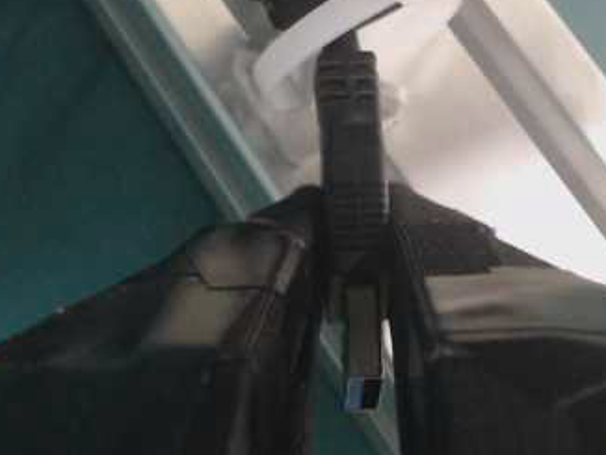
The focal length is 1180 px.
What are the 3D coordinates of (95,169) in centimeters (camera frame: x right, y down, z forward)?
(-3.3, -0.9, 18.8)

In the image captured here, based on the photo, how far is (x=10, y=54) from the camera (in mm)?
193

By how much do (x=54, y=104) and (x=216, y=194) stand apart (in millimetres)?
31

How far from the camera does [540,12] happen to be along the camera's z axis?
6.96 inches

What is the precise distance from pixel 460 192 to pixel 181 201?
48 mm

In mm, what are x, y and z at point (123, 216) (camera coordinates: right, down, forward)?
(-28, -2, 186)

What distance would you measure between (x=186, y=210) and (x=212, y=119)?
23 millimetres

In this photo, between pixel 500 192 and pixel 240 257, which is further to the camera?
pixel 500 192

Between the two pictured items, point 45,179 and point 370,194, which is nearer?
point 370,194

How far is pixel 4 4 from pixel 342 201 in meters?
0.078

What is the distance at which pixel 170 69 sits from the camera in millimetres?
175

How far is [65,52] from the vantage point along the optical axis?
0.638ft

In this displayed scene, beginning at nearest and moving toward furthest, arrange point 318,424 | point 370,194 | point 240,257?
point 240,257 < point 370,194 < point 318,424

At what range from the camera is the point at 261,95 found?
16.4 centimetres

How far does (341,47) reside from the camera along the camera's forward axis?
6.12 inches

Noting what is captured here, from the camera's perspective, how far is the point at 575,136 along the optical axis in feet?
0.571

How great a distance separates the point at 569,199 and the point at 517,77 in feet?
0.069

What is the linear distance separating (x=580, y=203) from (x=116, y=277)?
0.071 meters

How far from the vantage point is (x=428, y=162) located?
165 millimetres

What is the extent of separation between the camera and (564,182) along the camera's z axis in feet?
0.564

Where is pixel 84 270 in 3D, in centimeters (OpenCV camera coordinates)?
(-3.3, 0.6, 18.3)

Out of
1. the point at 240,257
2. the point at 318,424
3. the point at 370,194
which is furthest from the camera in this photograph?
the point at 318,424
